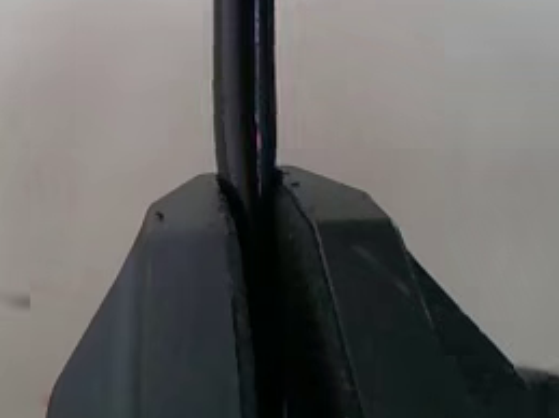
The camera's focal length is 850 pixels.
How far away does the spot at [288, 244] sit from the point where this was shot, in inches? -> 3.3 in
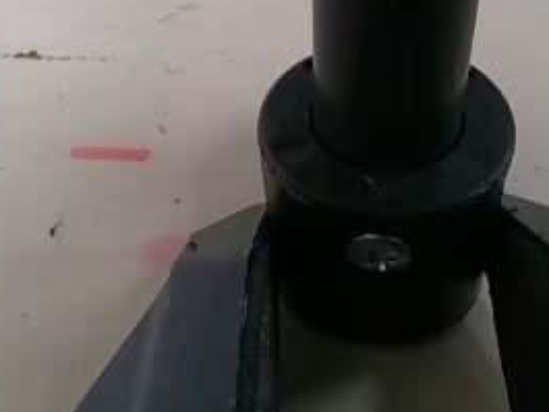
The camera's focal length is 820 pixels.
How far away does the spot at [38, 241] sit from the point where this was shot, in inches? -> 4.3 in
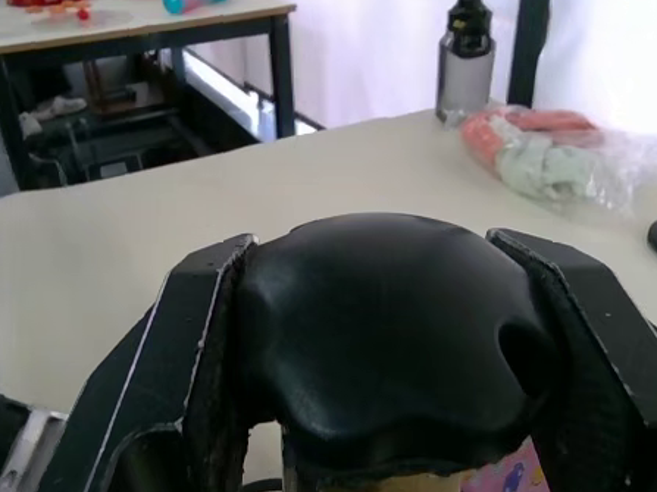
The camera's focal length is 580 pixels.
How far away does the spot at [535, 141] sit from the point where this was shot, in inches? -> 28.4 in
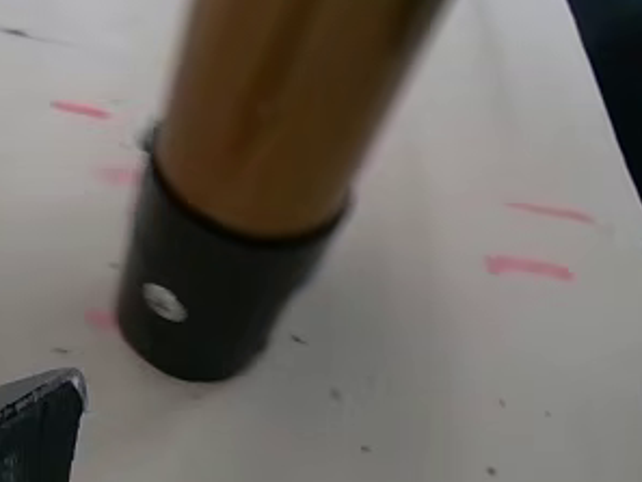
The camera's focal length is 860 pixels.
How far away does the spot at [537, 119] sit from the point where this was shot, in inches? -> 9.2 in
